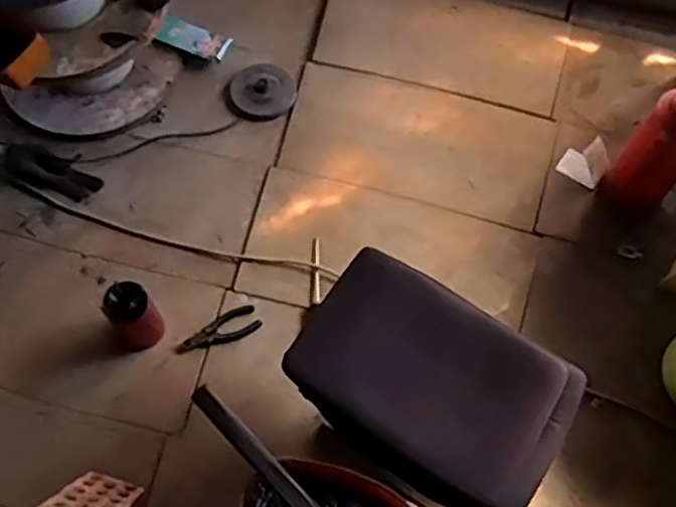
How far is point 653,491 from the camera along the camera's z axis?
1232mm

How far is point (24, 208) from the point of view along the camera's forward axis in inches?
58.28

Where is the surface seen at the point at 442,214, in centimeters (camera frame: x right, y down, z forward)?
(21.7, -8.1, 147.9)

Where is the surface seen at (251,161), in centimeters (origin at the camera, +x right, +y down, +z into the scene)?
(-18.5, -19.8, 152.6)

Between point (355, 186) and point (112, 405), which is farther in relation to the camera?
point (355, 186)

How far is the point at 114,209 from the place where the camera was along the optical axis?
1472mm

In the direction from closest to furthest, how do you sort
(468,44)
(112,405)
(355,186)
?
1. (112,405)
2. (355,186)
3. (468,44)

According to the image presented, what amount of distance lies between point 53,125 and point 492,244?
0.97m

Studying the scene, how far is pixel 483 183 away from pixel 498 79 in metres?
0.29

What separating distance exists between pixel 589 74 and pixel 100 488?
1.33m

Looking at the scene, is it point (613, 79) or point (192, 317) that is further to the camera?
point (613, 79)

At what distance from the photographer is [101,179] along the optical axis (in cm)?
149.1

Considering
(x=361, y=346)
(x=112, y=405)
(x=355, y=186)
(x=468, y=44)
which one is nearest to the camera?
(x=361, y=346)

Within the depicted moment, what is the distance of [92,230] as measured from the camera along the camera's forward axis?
4.761 ft

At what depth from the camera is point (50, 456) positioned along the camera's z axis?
48.44 inches

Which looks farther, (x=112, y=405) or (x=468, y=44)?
(x=468, y=44)

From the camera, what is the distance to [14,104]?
155.3 centimetres

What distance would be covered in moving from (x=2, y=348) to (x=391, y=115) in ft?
3.01

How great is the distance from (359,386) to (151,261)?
0.64 m

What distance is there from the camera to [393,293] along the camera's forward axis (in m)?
0.99

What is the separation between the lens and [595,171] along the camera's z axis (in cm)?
148.1

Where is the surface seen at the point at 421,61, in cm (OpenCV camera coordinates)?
(19.6, -44.7, 165.2)

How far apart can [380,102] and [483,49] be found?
29.9 centimetres
